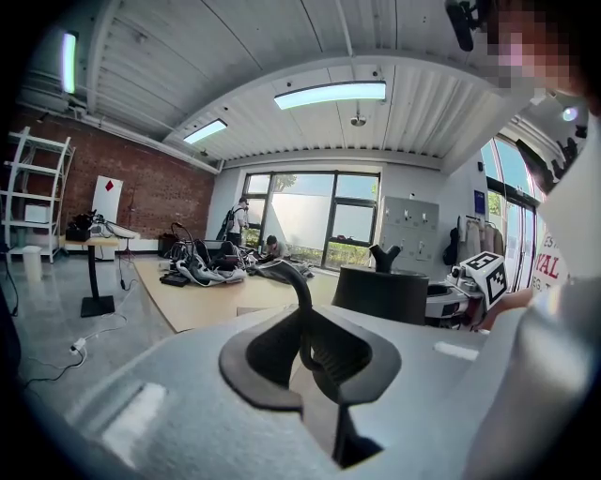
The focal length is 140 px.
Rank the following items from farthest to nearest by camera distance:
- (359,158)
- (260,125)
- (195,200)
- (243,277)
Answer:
(195,200), (359,158), (260,125), (243,277)

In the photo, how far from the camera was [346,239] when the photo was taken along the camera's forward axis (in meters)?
2.85

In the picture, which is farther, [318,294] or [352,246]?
[352,246]

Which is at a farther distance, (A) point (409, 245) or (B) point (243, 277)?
(A) point (409, 245)

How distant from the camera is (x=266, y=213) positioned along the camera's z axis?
3505mm

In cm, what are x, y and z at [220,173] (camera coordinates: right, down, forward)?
(-249.9, -195.7, 379.7)

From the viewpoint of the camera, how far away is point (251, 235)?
3.65 m

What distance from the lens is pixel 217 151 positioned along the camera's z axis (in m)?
3.08

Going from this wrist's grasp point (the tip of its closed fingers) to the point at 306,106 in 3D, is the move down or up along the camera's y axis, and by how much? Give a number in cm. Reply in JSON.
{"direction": "up", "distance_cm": 190.9}

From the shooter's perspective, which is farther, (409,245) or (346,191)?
(346,191)

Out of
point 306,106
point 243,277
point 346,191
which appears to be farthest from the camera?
point 346,191

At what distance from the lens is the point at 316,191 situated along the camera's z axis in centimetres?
309.8

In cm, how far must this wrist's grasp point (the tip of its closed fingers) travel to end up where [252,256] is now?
96.8

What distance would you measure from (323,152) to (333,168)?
41.1cm

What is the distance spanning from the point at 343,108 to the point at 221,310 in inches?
96.33

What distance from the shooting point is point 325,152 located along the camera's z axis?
263.0 cm

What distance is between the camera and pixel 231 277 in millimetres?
638

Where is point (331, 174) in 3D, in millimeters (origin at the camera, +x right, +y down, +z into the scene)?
(678, -1405, 2986)

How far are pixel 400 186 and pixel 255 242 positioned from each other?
3.49 m

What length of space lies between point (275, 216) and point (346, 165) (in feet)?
6.49

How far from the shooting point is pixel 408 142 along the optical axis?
71.13 inches

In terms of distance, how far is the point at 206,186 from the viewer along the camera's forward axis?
3.61 m

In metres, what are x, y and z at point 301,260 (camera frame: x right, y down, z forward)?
(0.006, 0.519, 3.182)

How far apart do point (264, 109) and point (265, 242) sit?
2787 mm

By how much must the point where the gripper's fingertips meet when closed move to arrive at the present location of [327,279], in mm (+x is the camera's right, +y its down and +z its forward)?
(181, 261, 902)

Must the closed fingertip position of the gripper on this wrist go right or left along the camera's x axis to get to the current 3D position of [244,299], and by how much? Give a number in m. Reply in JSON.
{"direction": "left", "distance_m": 0.245}

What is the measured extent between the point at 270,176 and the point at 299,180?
79.8cm
